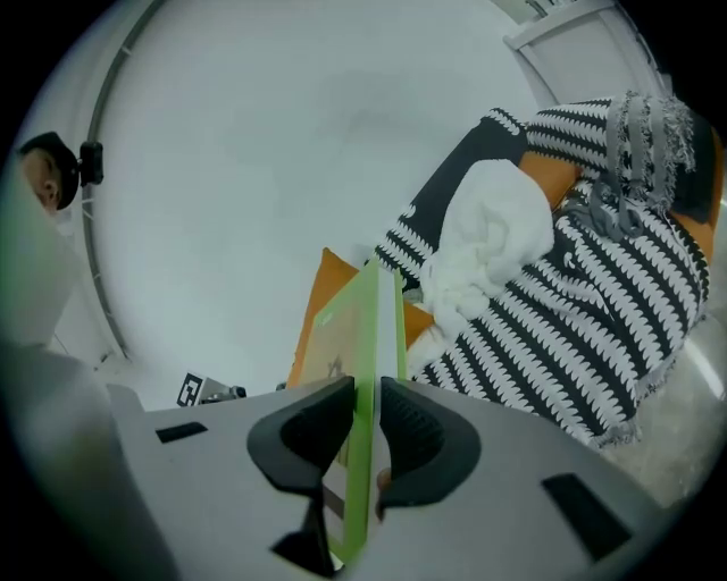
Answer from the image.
Query: The point at (443,143) — depth?
Result: around 451 millimetres
Query: Find the distance between the point at (385,237) and the point at (508,179).
Result: around 419 millimetres
Query: Depth of the point at (322,300) from the viewer?
Result: around 547 millimetres
Query: In terms of depth, which comes first from the camera: the point at (486,348) or the point at (368,153)?
Result: the point at (486,348)
Query: Distance, the point at (225,299) to the point at (486,348)?
Result: around 1055 millimetres
Query: Is the point at (508,179) less than 190 millimetres away from where the picture was taken? (Y/N)
Result: N
